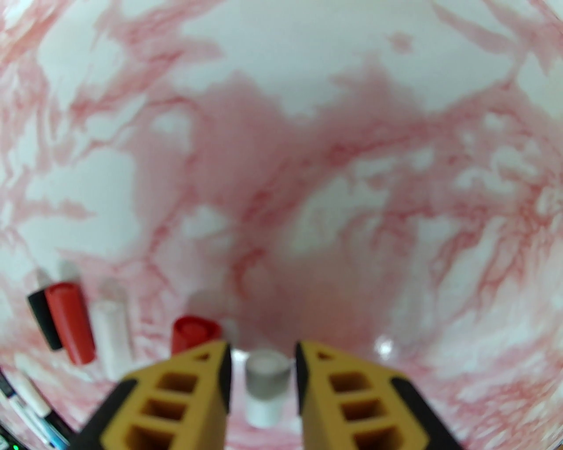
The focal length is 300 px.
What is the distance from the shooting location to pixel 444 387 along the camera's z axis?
3.66 inches

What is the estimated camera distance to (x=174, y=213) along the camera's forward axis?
0.323 feet

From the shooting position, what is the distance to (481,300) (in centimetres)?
8.7

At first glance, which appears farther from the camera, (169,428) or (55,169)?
(55,169)

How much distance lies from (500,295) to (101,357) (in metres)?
0.173

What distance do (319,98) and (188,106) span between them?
0.044m

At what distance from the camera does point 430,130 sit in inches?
3.30

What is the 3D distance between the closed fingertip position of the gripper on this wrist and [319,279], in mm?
31

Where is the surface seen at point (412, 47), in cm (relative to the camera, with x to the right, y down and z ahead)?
(5.2, -5.8, 8.1)

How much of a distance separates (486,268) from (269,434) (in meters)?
0.119

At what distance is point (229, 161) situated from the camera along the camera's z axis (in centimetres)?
9.4

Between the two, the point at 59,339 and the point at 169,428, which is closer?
the point at 169,428

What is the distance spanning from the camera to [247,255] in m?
0.097

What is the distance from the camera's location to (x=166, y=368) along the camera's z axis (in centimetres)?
6.8

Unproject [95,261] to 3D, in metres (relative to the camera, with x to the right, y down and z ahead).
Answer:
(-0.071, 0.021, 0.106)

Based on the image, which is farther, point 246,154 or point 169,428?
point 246,154

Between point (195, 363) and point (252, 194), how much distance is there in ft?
0.180

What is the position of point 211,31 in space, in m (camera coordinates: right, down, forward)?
(-0.019, -0.065, 0.089)

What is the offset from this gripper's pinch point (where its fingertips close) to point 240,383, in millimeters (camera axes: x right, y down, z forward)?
(-12, 21, 14)

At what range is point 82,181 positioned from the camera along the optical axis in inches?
4.05

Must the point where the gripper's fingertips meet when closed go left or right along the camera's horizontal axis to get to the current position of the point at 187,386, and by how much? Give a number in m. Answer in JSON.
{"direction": "left", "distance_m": 0.025}

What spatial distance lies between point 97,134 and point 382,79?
0.107m

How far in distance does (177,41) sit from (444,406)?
7.78 inches

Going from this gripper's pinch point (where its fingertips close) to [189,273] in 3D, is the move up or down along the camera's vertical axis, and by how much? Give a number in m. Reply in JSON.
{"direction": "up", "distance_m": 0.027}

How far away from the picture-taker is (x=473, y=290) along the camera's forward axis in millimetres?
87
